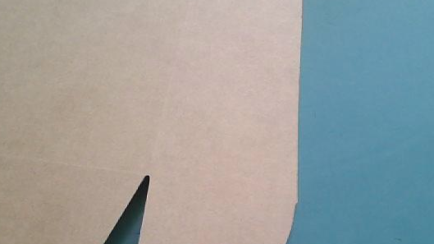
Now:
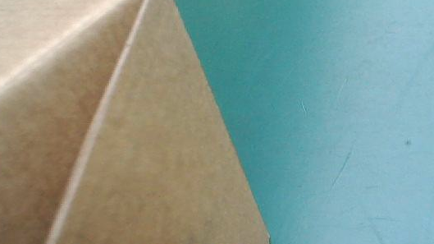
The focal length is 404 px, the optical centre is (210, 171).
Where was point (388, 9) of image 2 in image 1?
out of view
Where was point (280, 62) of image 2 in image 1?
out of view
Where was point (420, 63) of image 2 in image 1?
out of view
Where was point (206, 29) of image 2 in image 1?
out of view
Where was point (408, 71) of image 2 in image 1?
out of view
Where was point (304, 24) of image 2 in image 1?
out of view
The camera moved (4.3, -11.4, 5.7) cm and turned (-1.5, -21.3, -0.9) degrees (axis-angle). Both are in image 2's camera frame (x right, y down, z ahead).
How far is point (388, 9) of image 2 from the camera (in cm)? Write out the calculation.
Match in image 1: out of view, so can't triangulate
Depth ≈ 31.5 cm
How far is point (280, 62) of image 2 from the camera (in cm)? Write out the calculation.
Match in image 1: out of view, so can't triangulate
Depth ≈ 32.7 cm
